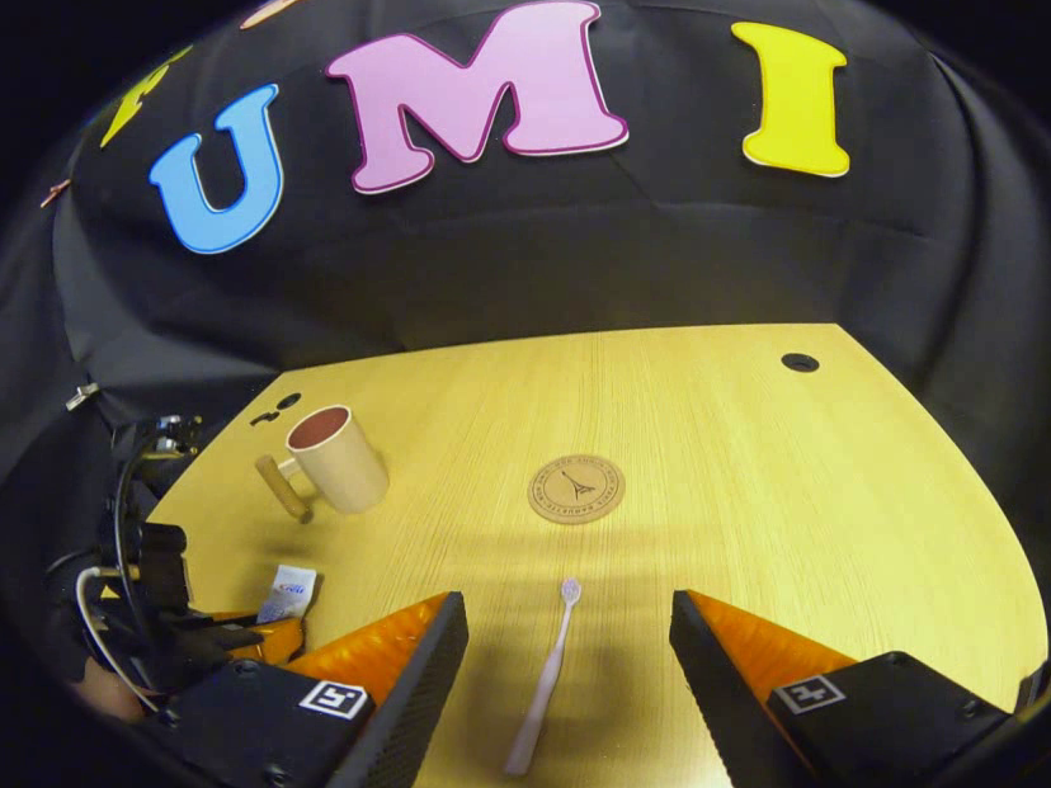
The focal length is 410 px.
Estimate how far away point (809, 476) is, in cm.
32.4
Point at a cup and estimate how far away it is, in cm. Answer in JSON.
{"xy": [339, 459], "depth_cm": 35.9}
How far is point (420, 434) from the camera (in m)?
0.49
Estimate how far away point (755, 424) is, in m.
0.40
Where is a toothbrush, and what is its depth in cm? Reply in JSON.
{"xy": [543, 679], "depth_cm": 22.3}
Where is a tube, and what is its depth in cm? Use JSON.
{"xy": [290, 591], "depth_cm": 29.6}
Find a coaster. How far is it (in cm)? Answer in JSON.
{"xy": [574, 489], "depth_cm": 37.5}
